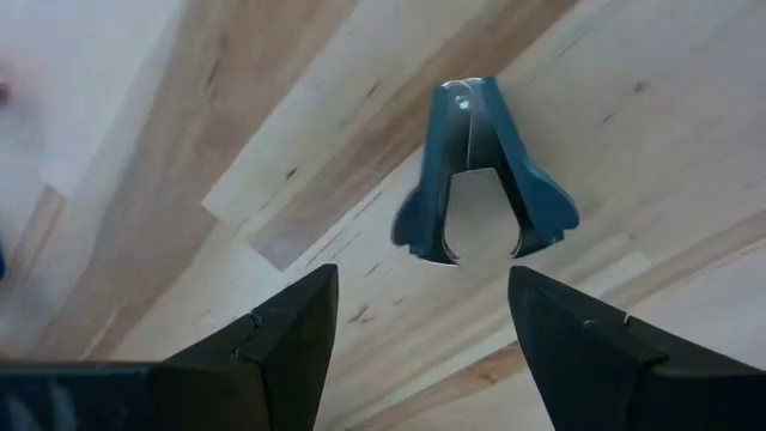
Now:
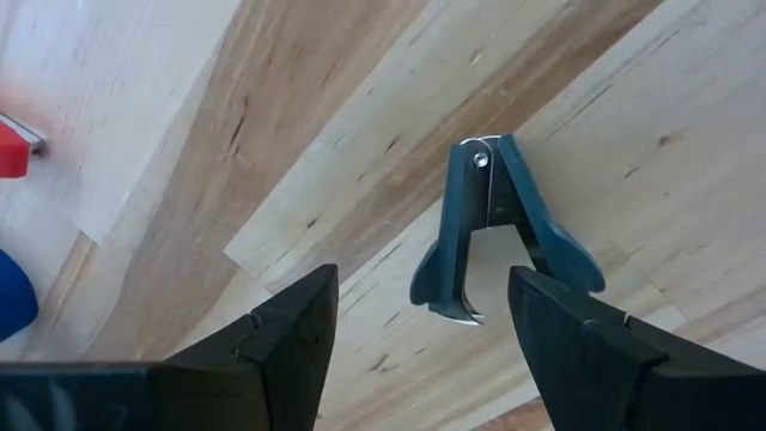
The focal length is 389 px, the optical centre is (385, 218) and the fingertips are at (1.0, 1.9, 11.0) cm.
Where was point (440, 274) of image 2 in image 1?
[420, 219]
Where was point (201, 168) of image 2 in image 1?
[176, 116]
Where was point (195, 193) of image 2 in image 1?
[170, 143]
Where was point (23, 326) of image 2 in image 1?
out of view
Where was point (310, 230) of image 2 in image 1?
[290, 180]
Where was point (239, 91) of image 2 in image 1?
[215, 32]
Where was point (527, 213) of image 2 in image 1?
[506, 156]
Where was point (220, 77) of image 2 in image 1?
[194, 18]
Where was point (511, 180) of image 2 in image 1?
[492, 123]
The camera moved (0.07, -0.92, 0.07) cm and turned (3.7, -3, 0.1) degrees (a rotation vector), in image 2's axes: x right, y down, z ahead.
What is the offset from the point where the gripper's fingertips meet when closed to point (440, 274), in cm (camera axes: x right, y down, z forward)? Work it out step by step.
In image 1: (420, 219)
Lens distortion: small
Corrected for the turn = (420, 219) rotated by (-3.7, 3, -0.1) degrees = (441, 244)
Shift in y = 244 - 274 = -30 px
Pixels from centre = 244 - 218 = 26 px
Depth = (focal length * move down - pixels from centre * move ahead) / shift = (389 * (-0.92) - 26 * 0.07) / (-30) = (-357.88 - 1.82) / (-30) = -359.7 / (-30) = 12.0 cm
Right of the camera = (x - centre x) * depth / focal length = (440 - 385) * 12.0 / 389 = 1.7 cm
Down from the camera = (y - centre y) * depth / focal length = (274 - 218) * 12.0 / 389 = 1.7 cm
Offset = (right, down, depth) - fingertips = (1.7, 1.7, 12.0) - (1.0, 1.9, 11.0) = (0.7, -0.2, 1.0) cm
If I closed now, would that point be between the fingertips? maybe
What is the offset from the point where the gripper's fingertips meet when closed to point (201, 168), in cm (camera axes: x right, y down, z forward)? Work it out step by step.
In image 1: (176, 116)
Lens distortion: small
Corrected for the turn = (176, 116) rotated by (-3.7, 3, -0.1) degrees = (204, 145)
Shift in y = 145 - 168 = -23 px
Pixels from centre = 145 - 218 = -73 px
Depth = (focal length * move down - pixels from centre * move ahead) / shift = (389 * (-0.92) - (-73) * 0.07) / (-23) = (-357.88 - (-5.11)) / (-23) = -352.77 / (-23) = 15.3 cm
Right of the camera = (x - centre x) * depth / focal length = (201 - 385) * 15.3 / 389 = -7.2 cm
Down from the camera = (y - centre y) * depth / focal length = (168 - 218) * 15.3 / 389 = -2.0 cm
Offset = (right, down, depth) - fingertips = (-7.2, -2.0, 15.3) - (1.0, 1.9, 11.0) = (-8.2, -3.9, 4.3) cm
If I closed now, would that point be between the fingertips? no
